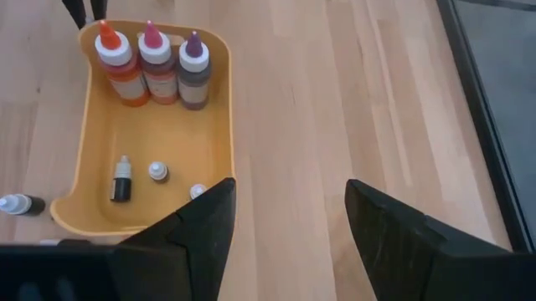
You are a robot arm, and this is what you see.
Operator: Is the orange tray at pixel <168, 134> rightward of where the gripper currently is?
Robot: nope
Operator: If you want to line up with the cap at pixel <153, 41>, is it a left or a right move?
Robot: left
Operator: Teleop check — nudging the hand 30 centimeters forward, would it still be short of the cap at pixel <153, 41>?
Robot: nope
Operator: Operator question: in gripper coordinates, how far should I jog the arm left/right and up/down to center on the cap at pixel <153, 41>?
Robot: 4.4 inches left; 2.4 inches up
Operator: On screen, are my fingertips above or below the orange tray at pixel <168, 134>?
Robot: below
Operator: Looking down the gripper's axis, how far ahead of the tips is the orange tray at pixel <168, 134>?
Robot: approx. 8.4 inches
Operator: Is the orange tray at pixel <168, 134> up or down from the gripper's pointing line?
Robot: down
